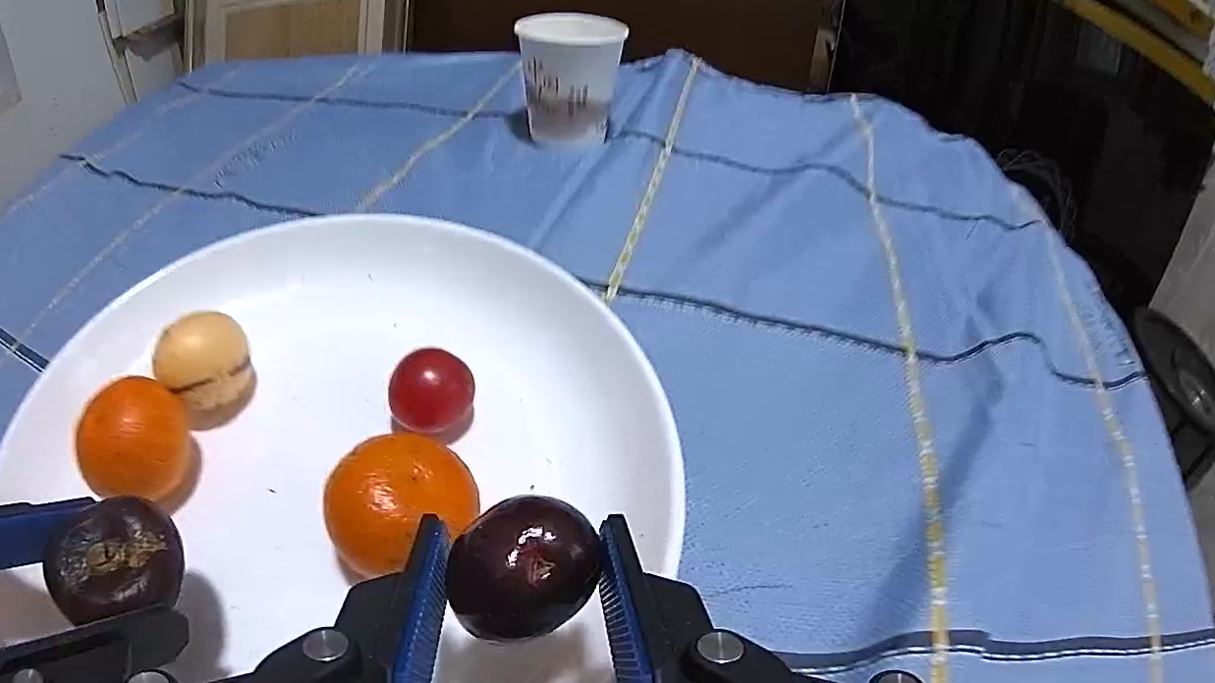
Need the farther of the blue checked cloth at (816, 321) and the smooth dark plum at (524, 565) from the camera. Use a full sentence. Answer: Depth comparison of the blue checked cloth at (816, 321) and the smooth dark plum at (524, 565): the farther is the blue checked cloth.
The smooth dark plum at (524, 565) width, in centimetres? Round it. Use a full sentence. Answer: The width across the smooth dark plum at (524, 565) works out to 3 centimetres.
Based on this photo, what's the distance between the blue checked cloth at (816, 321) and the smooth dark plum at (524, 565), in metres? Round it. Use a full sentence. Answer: The vector from the blue checked cloth at (816, 321) to the smooth dark plum at (524, 565) has a length of 0.23 metres.
